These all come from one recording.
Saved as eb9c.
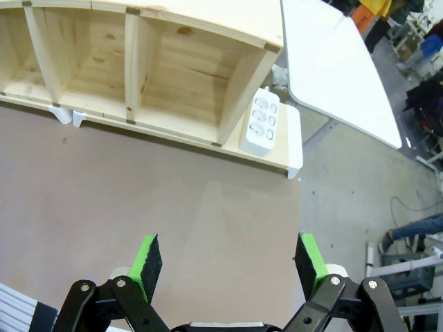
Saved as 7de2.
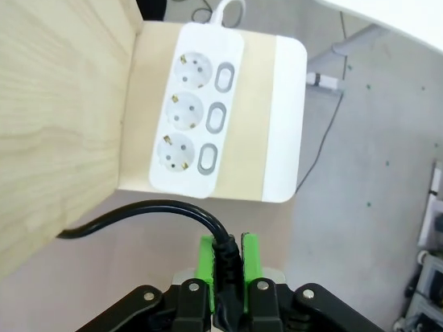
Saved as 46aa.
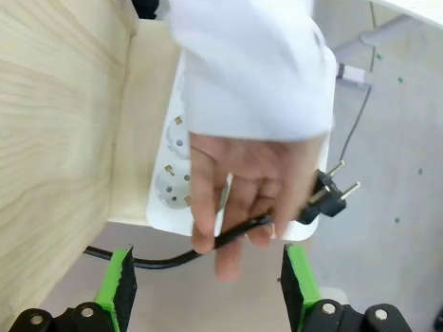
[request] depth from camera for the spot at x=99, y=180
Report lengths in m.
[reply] 0.271
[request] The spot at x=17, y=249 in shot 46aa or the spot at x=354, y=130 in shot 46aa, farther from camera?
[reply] spot at x=354, y=130 in shot 46aa
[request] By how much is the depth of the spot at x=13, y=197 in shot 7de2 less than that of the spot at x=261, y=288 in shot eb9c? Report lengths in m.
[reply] 0.389
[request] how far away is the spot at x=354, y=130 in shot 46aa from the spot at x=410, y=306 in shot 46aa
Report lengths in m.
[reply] 0.944
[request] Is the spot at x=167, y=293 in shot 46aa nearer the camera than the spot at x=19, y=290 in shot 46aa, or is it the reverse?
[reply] spot at x=19, y=290 in shot 46aa
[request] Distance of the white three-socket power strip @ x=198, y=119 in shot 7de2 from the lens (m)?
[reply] 0.290
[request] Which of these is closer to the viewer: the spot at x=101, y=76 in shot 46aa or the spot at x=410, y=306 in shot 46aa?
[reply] spot at x=101, y=76 in shot 46aa
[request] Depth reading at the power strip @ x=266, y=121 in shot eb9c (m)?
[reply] 0.570
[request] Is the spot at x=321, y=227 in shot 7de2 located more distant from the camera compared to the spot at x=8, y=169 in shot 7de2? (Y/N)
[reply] Y.
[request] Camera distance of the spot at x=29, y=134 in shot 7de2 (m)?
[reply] 0.118
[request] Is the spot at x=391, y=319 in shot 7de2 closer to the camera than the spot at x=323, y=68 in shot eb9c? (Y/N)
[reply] N.
